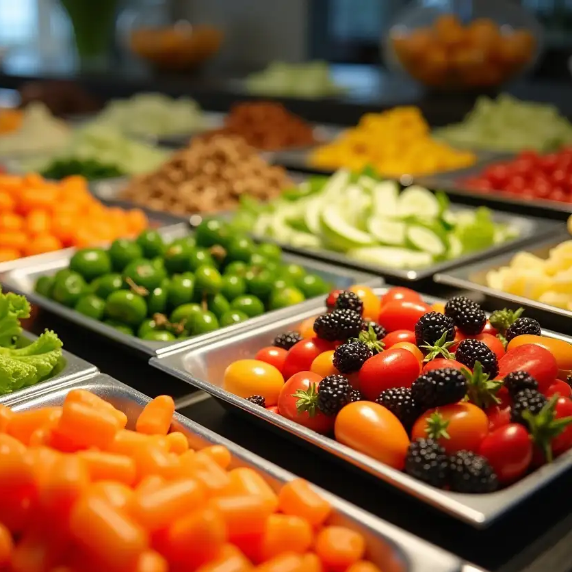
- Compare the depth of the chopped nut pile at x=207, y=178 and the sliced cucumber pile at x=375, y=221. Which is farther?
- the chopped nut pile
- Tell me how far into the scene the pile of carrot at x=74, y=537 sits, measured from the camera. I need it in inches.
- 20.7 inches
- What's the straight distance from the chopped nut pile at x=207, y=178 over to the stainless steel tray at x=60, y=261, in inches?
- 8.2 inches
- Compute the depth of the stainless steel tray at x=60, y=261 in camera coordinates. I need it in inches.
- 33.6 inches
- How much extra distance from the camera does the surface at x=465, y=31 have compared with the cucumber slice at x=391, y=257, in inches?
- 14.6 inches
